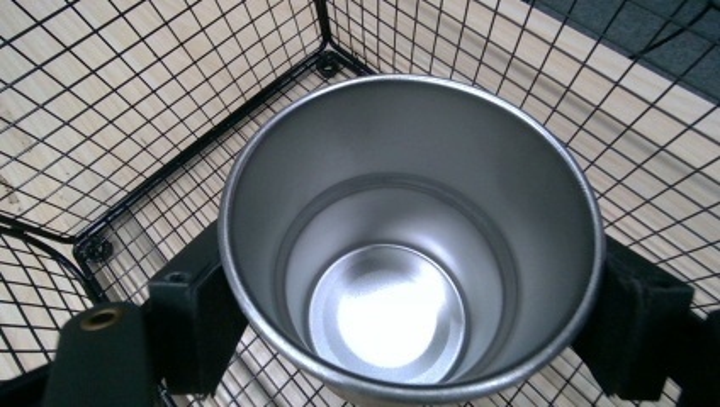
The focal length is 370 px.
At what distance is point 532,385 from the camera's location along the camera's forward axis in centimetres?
16.9

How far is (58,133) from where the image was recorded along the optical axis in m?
0.249

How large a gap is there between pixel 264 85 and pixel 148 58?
0.096 m

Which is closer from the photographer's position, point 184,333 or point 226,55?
point 184,333

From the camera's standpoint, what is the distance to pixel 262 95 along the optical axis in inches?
9.45

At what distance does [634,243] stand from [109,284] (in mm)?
275

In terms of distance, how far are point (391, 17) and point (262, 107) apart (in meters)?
0.115

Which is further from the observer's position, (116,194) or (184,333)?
(116,194)

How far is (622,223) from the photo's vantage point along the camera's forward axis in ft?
0.640

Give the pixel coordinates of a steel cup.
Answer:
(408, 246)

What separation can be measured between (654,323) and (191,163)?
0.234 m

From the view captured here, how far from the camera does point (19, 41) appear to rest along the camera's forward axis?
285mm

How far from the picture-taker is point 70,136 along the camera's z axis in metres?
0.248

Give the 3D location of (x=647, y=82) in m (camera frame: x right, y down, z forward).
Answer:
(0.180, -0.076, 0.229)

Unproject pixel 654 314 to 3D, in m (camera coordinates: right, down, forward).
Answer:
(0.041, 0.016, 0.051)

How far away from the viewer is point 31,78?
27.0 centimetres

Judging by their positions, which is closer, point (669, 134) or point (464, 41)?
point (669, 134)

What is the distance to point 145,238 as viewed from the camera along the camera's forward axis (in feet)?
0.696
